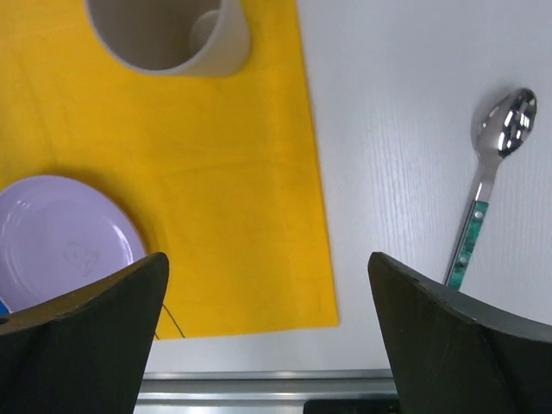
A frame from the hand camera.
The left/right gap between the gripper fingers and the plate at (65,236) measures 23.4 centimetres to the left.
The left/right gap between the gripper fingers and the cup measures 7.3 centimetres to the left.
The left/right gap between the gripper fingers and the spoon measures 19.6 centimetres to the right.
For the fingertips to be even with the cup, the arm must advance 24.3 centimetres.
